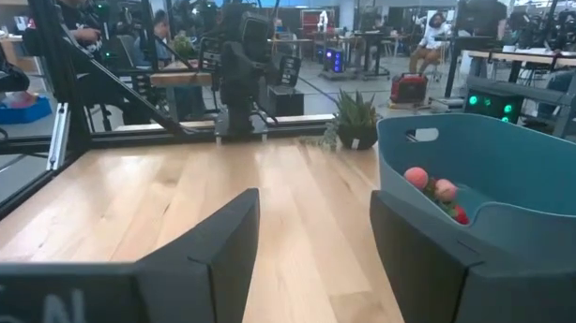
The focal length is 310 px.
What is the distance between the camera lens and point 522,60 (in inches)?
115.73

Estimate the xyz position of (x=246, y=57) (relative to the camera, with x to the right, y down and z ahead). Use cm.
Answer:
(-7.4, -18.4, 53.4)

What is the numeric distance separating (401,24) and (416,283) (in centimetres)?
517.0

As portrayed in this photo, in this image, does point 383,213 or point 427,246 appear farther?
point 383,213

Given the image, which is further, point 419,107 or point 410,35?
point 410,35

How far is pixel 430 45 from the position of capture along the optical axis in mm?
4170

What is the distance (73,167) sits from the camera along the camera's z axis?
598mm

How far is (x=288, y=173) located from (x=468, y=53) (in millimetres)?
3835

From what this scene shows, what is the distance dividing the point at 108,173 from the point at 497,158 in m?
0.66

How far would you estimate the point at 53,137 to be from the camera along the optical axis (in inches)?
23.95

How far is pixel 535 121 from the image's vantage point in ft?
9.75

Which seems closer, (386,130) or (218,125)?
(386,130)

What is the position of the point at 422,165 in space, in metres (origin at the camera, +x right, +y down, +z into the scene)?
(0.216, 0.006, 0.489)

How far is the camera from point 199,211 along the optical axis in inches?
17.53

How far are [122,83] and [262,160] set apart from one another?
0.35 m

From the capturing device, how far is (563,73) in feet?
8.88

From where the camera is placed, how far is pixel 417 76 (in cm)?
430.6
